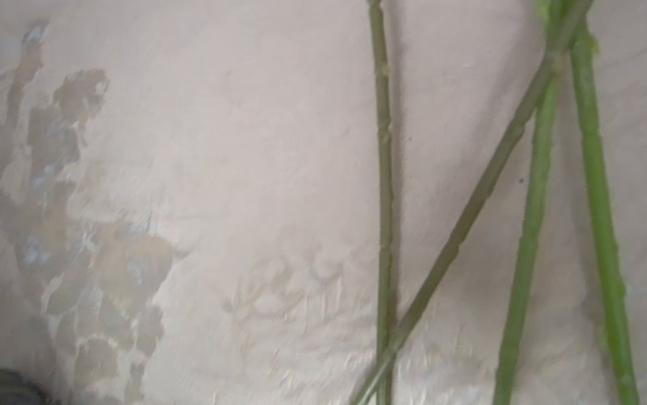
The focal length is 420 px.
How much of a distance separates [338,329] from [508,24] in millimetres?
106

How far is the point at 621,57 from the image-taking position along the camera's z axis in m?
0.10

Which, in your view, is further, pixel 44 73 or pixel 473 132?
pixel 44 73

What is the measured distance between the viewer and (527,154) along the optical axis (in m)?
0.12

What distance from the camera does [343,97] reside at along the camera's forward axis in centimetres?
14.8

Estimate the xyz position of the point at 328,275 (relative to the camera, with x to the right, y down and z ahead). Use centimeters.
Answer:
(0.3, 2.4, 14.7)

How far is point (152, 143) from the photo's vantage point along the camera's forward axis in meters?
0.19

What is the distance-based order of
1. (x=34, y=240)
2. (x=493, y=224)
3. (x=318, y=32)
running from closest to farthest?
(x=493, y=224) → (x=318, y=32) → (x=34, y=240)

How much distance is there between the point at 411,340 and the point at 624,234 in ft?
0.22

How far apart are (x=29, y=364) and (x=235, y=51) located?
17.6cm

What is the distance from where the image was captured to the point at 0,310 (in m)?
0.24

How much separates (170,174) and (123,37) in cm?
6.6

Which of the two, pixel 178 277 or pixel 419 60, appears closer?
pixel 419 60

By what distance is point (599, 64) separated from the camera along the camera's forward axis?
107mm

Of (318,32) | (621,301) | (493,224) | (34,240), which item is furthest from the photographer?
(34,240)

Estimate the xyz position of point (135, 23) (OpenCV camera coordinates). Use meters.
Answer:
(-0.081, -0.074, 0.204)

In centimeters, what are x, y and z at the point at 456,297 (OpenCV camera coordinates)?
(4.1, 2.7, 12.4)

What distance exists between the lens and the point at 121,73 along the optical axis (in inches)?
8.14

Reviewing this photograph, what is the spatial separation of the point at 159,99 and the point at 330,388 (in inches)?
5.19

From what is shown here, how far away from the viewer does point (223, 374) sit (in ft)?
0.55

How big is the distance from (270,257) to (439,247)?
64 mm

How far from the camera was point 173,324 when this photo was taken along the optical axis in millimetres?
183

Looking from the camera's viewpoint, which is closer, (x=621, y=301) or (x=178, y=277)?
(x=621, y=301)
